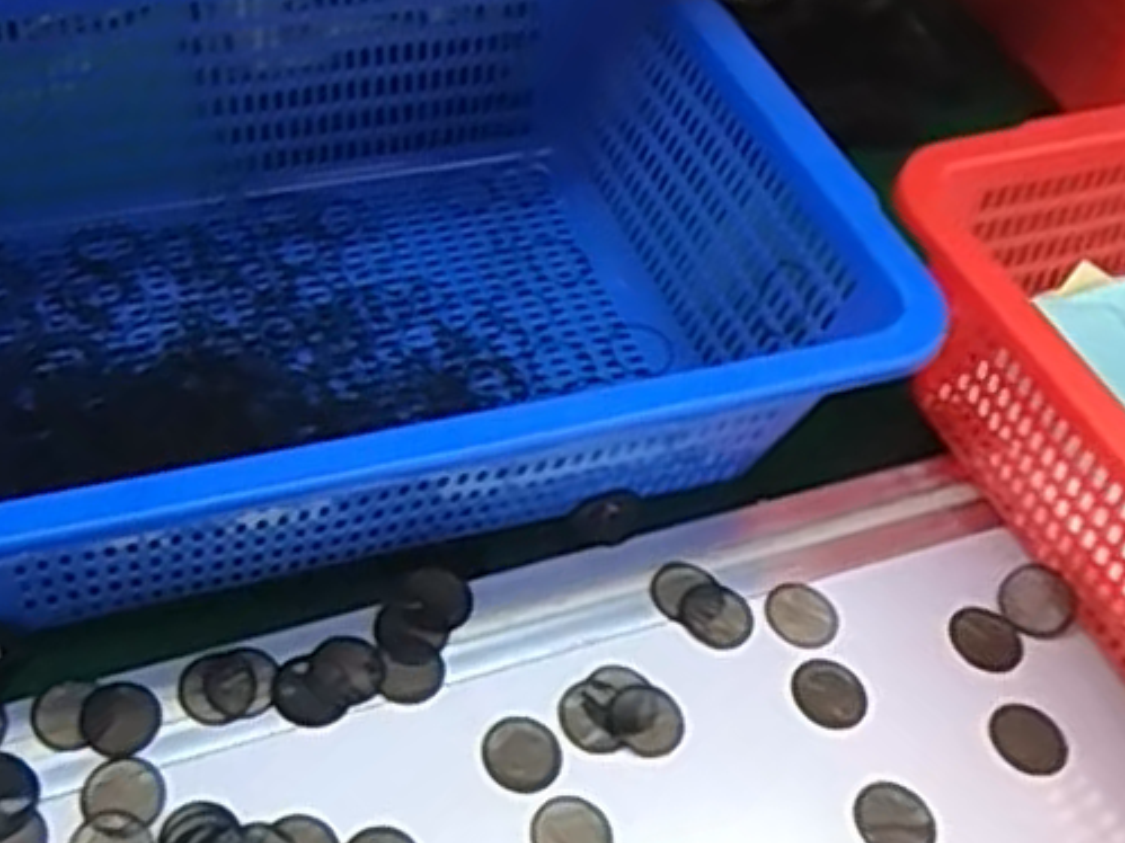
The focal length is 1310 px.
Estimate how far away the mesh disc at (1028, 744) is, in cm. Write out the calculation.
Endpoints: (990, 740), (1067, 740)
True span ~ 2.9 cm
Span in pixels = 1067 - 990 = 77 px
Distance = focal length * true span / span in pixels = 1310 * 2.9 / 77 = 49.3 cm
